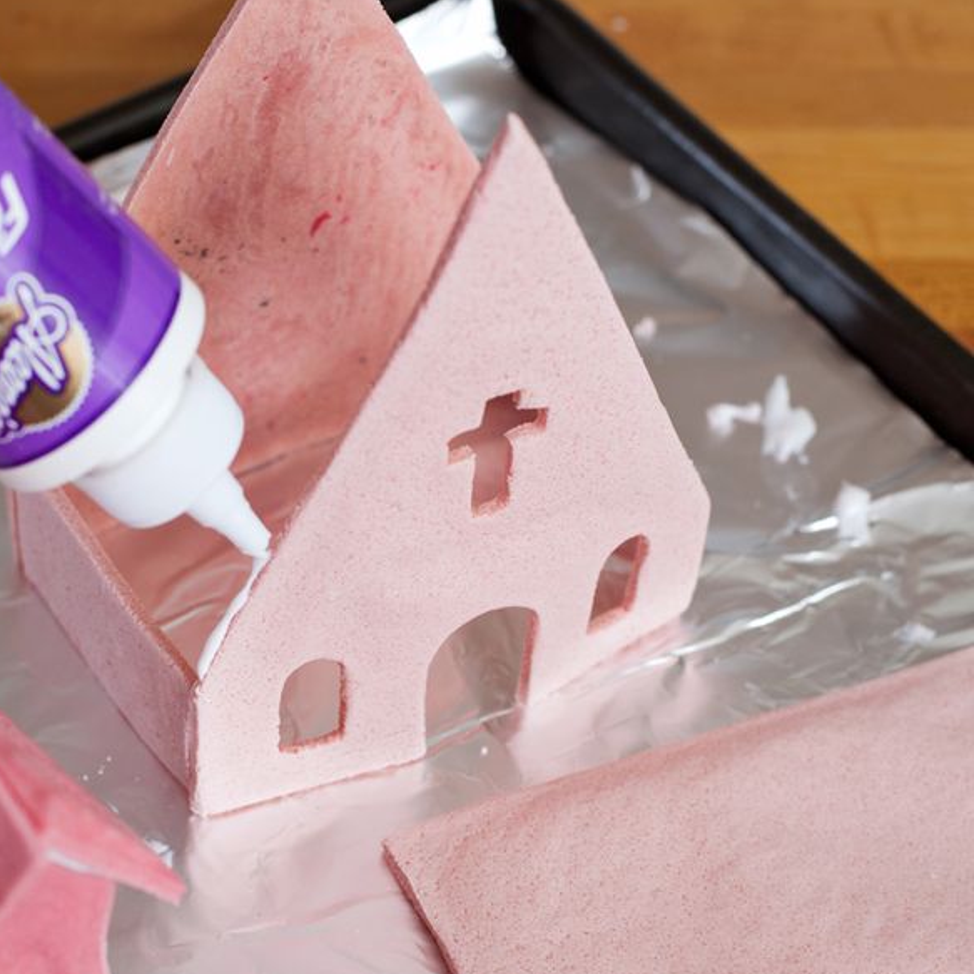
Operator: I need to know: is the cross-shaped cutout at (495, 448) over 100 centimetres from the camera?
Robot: no
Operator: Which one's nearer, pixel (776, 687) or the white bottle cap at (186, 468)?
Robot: the white bottle cap at (186, 468)
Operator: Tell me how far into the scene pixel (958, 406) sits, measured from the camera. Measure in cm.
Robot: 64 centimetres
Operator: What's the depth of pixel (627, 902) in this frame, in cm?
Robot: 55 centimetres
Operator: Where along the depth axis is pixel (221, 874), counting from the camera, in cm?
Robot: 56 centimetres
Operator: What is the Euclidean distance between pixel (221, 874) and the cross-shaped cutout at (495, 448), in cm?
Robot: 10 centimetres
